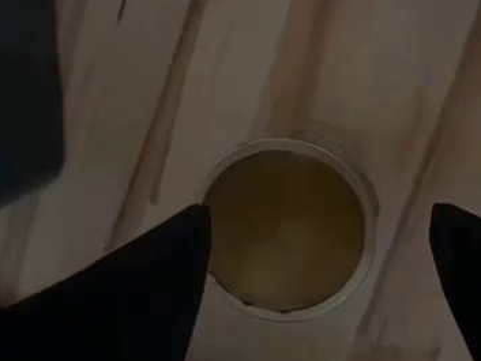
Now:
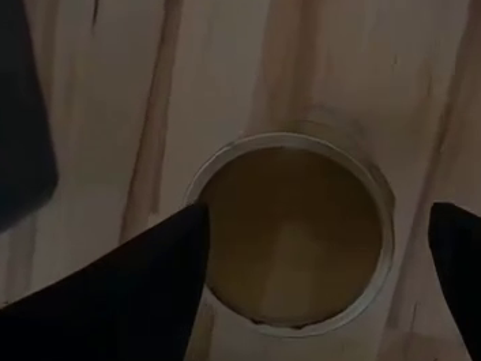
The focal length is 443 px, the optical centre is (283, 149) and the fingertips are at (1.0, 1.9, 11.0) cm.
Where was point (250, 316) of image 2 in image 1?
[240, 297]
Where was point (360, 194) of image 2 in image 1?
[351, 200]
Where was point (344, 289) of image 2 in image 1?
[328, 282]
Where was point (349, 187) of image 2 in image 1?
[341, 190]
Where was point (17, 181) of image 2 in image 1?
[26, 158]
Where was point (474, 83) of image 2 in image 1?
[462, 115]
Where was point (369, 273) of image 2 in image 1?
[352, 269]
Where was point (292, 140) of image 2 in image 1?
[296, 146]
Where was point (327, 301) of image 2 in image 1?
[312, 291]
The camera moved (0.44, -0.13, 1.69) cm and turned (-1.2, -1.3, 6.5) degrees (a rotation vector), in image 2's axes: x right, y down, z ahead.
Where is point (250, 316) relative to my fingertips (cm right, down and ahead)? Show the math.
Same point in image 1: (240, 297)
Lens distortion: small
Corrected for the turn = (240, 297) rotated by (1.2, 1.3, -6.5) degrees = (267, 290)
Shift in y = 290 − 316 = -26 px
Pixels from centre = 290 − 149 = 141 px
Depth = (focal length × move down − pixels from centre × move ahead) / shift = (443 × (-0.13) − 141 × 1.69) / (-26) = (-57.59 − 238.29) / (-26) = -295.88 / (-26) = 11.4 cm
Right of the camera = (x − centre x) × depth / focal length = (250 − 283) × 11.4 / 443 = -0.8 cm
Down from the camera = (y − centre y) × depth / focal length = (316 − 149) × 11.4 / 443 = 4.3 cm
From the fingertips = (right, down, depth) − fingertips = (-0.8, 4.3, 11.4) − (1.0, 1.9, 11.0) = (-1.8, 2.4, 0.4) cm
Would closing now pinch that exact spot? no
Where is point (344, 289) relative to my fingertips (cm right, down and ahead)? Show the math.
Same point in image 1: (328, 282)
Lens distortion: small
Corrected for the turn = (328, 282) rotated by (1.2, 1.3, -6.5) degrees = (352, 266)
Shift in y = 266 − 289 = -23 px
Pixels from centre = 266 − 149 = 117 px
Depth = (focal length × move down − pixels from centre × move ahead) / shift = (443 × (-0.13) − 117 × 1.69) / (-23) = (-57.59 − 197.73) / (-23) = -255.32 / (-23) = 11.1 cm
Right of the camera = (x − centre x) × depth / focal length = (344 − 283) × 11.1 / 443 = 1.5 cm
Down from the camera = (y − centre y) × depth / focal length = (289 − 149) × 11.1 / 443 = 3.5 cm
From the fingertips = (right, down, depth) − fingertips = (1.5, 3.5, 11.1) − (1.0, 1.9, 11.0) = (0.5, 1.6, 0.1) cm
Would closing now pinch that exact spot? maybe
